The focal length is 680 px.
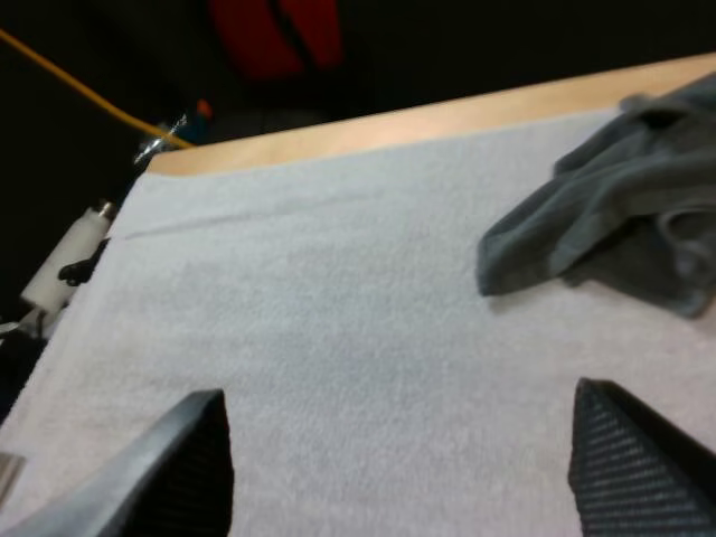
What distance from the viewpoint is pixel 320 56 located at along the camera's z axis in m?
1.296

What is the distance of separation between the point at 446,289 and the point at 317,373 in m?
0.135

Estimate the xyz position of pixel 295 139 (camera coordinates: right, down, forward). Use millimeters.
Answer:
(-83, -166, 811)

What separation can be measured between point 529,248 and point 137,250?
523 mm

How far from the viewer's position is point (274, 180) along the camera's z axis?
0.783 metres

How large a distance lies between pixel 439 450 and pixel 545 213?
199 millimetres

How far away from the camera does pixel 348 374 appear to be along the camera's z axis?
22.77 inches

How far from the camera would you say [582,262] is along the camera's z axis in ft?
1.715

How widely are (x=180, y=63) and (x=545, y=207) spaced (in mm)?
1059

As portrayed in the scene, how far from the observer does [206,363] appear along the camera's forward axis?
2.200 feet

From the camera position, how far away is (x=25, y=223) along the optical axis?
129.7 centimetres

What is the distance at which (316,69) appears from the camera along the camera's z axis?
1.331 m

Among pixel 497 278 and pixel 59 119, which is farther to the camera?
pixel 59 119

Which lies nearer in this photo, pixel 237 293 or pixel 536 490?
pixel 536 490

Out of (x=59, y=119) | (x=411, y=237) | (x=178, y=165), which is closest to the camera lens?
(x=411, y=237)

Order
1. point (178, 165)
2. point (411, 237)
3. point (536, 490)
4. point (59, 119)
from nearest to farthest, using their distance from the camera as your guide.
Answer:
point (536, 490) < point (411, 237) < point (178, 165) < point (59, 119)

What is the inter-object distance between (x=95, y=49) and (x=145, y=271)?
0.672m

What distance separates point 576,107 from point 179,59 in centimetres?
98.6

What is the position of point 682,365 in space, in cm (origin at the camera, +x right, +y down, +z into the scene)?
(20.8, 5.7, 45.2)

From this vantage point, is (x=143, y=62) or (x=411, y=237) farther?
(x=143, y=62)

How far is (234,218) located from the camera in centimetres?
78.7

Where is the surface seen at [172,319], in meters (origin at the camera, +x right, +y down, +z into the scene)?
(-0.210, 0.044, 0.744)

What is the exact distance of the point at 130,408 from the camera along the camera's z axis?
679 millimetres
